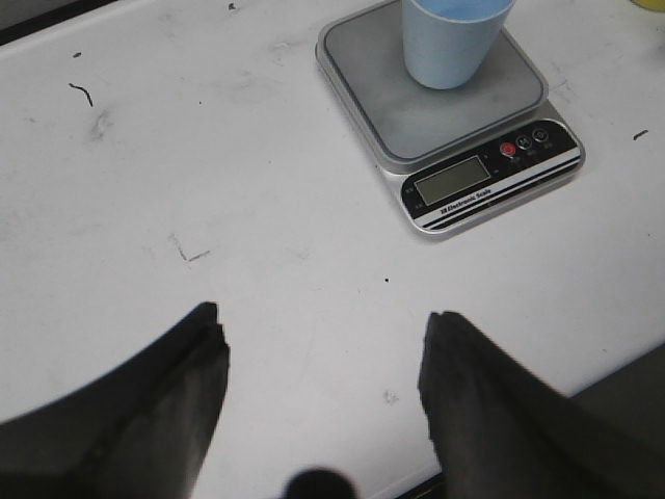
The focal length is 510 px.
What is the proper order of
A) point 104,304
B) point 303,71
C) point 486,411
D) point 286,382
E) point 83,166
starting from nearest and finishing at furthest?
point 486,411 < point 286,382 < point 104,304 < point 83,166 < point 303,71

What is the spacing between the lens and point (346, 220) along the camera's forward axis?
39.4 centimetres

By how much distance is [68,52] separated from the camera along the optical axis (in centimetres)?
46.9

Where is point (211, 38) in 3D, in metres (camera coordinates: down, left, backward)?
(-0.171, 0.112, -0.469)

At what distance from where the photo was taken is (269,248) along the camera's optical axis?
1.270ft

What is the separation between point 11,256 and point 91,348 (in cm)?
10.2

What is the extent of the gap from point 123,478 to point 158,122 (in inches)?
15.90

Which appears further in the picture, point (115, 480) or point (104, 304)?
point (104, 304)

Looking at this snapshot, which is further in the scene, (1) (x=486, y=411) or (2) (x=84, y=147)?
(2) (x=84, y=147)

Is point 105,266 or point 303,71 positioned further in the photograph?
point 303,71

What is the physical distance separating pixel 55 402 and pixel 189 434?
2.9 cm

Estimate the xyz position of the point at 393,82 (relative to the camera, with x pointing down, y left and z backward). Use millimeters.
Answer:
(-112, -47, -398)

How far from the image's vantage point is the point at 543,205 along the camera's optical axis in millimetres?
393

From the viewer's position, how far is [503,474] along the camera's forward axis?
0.267ft

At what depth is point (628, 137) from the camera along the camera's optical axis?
1.355 ft

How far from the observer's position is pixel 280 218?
15.61 inches

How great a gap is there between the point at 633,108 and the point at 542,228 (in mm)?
138

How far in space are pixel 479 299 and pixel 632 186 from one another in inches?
6.05

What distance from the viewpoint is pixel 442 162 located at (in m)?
0.39

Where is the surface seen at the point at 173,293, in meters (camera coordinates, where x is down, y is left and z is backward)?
(0.050, 0.118, -0.376)

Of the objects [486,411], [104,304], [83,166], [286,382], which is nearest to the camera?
[486,411]

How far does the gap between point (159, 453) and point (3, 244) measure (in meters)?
0.39

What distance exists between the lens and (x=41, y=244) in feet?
1.30
